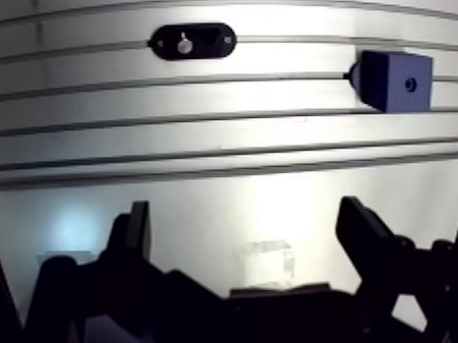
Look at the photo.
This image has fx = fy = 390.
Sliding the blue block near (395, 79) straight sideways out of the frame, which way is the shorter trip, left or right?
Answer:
right
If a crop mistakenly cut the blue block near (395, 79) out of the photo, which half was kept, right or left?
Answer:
left
